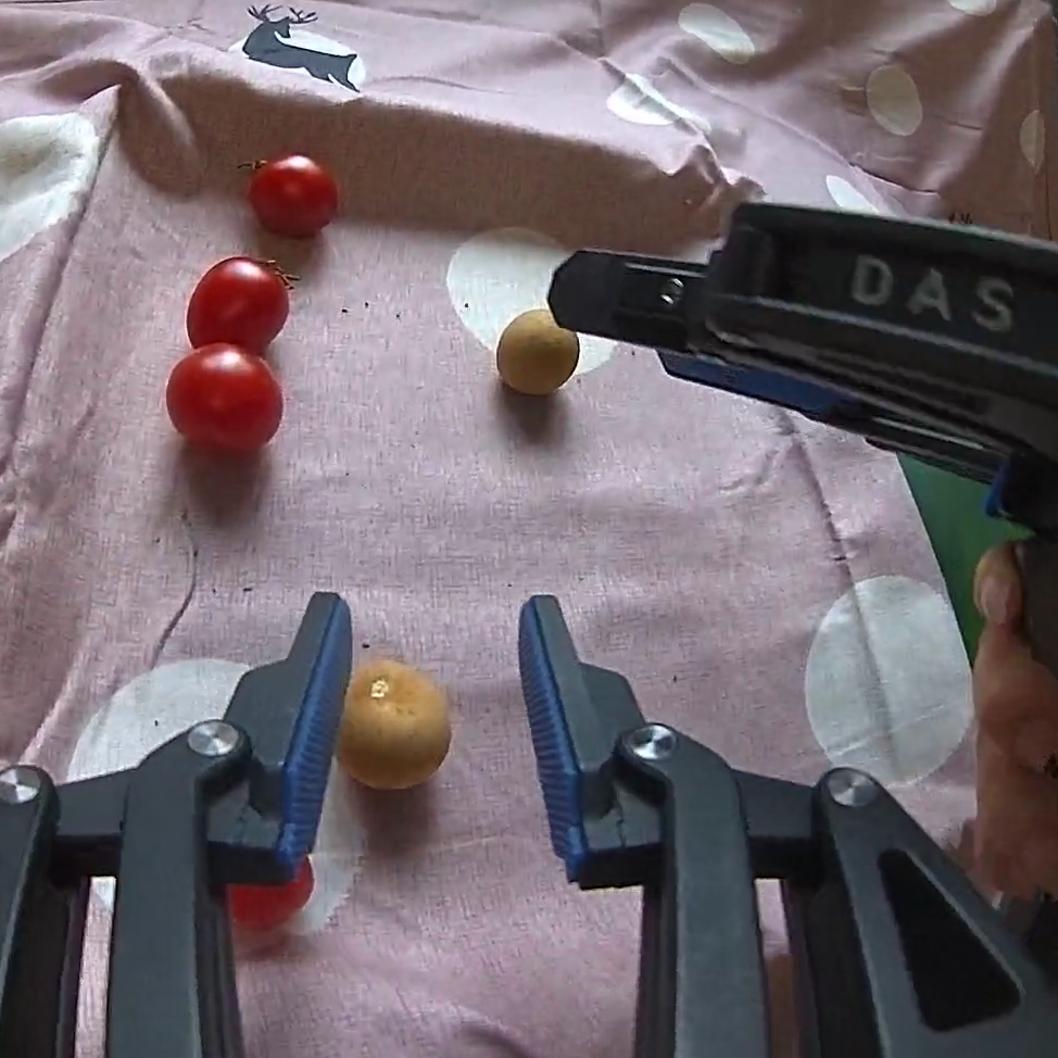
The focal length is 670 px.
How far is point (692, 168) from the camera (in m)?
0.258
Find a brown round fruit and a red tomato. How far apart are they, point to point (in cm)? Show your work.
Brown round fruit: pixel (392, 740), depth ≈ 12.2 cm
Red tomato: pixel (224, 397), depth ≈ 15.1 cm
Offset across the image ≈ 8.1 cm
Depth offset = 15.1 - 12.2 = 2.9 cm
Total distance = √(offset across the image² + depth offset²) = √(8.1² + 2.9²) = 8.6 cm
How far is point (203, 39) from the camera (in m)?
0.260
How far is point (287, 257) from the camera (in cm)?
20.8
